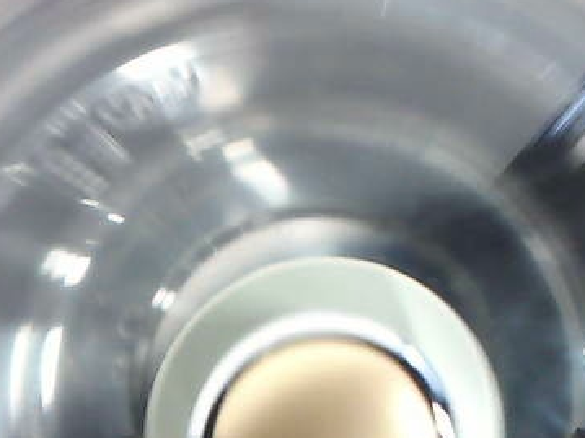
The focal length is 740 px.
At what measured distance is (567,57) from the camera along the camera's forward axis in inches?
7.60

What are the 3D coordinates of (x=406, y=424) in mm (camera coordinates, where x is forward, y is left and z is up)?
(123, -19, -35)

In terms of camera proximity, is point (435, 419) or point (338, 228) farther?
point (338, 228)

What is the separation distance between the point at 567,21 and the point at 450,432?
11.3cm

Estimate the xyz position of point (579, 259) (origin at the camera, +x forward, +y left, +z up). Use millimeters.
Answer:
(249, -99, -14)

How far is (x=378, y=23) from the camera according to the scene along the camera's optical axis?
20.6 cm

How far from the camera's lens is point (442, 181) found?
0.272 meters

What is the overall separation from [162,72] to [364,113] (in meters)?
0.073

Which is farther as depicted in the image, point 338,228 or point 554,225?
point 338,228

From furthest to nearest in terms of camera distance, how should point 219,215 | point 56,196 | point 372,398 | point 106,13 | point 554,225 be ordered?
point 219,215 > point 554,225 > point 56,196 > point 106,13 > point 372,398

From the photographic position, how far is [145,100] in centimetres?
22.3

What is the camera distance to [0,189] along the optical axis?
0.204 metres

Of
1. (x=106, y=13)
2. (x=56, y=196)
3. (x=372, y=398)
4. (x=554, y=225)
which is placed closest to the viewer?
(x=372, y=398)

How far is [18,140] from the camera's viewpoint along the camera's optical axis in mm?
202

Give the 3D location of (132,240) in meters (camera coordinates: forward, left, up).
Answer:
(0.263, 0.055, -0.008)

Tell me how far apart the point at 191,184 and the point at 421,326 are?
145 millimetres

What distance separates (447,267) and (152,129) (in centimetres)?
12.2

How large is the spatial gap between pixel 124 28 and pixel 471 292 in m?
0.160

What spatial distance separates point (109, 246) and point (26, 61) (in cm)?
8.0

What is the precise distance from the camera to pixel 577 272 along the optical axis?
255mm

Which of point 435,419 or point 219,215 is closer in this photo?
point 435,419

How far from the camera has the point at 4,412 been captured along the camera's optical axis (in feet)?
0.749

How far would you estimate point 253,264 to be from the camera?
28.6 cm
